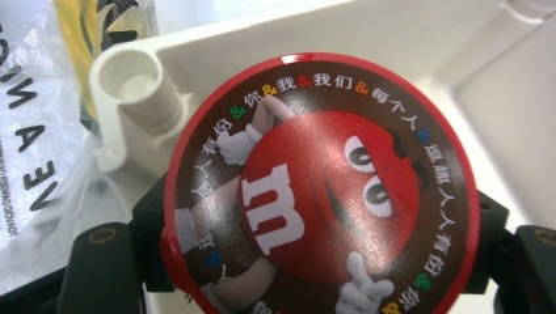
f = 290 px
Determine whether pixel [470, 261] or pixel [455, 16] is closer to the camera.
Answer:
Pixel [470, 261]
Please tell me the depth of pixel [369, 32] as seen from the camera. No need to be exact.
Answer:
11 centimetres
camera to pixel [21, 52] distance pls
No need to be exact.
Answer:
15 centimetres
